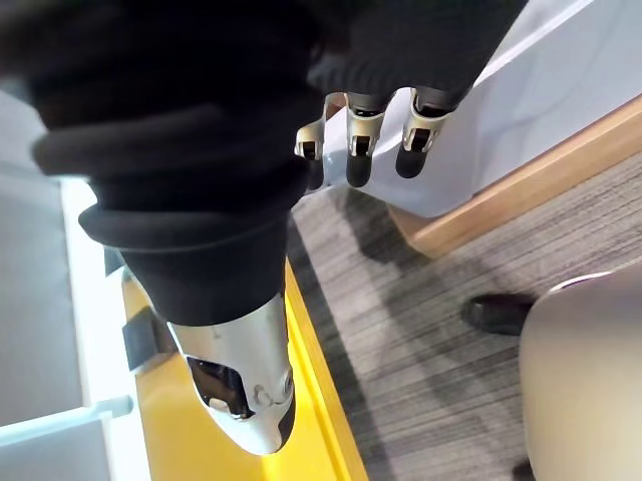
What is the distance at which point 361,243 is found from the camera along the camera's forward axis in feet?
2.244

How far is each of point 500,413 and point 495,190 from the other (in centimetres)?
37.5

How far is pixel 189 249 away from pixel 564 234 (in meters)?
0.627

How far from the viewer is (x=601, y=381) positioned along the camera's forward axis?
13.0 centimetres

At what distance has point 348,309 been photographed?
2.219ft

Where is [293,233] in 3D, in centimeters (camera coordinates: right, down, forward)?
(-4.9, -4.5, 77.9)

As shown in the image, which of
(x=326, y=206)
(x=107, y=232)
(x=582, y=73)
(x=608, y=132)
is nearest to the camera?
(x=107, y=232)

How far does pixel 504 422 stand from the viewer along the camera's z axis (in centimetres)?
51.0

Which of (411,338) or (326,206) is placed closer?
(411,338)

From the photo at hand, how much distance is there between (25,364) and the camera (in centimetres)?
83.8

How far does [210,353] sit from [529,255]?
601 millimetres

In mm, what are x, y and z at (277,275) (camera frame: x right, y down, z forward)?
(-8, 5, 69)

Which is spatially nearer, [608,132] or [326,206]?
[608,132]

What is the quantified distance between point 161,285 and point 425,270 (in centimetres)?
60.1

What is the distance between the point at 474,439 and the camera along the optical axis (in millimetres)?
526

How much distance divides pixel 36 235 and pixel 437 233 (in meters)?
1.245

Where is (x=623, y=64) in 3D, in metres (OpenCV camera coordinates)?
(0.280, -0.169, 0.270)

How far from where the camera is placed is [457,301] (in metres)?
0.570

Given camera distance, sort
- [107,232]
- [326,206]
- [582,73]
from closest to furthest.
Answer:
1. [107,232]
2. [582,73]
3. [326,206]

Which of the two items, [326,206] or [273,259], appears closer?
[273,259]

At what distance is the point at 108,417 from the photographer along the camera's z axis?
94.8 centimetres

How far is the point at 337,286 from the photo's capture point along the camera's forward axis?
2.290 ft

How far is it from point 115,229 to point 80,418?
45.43 inches
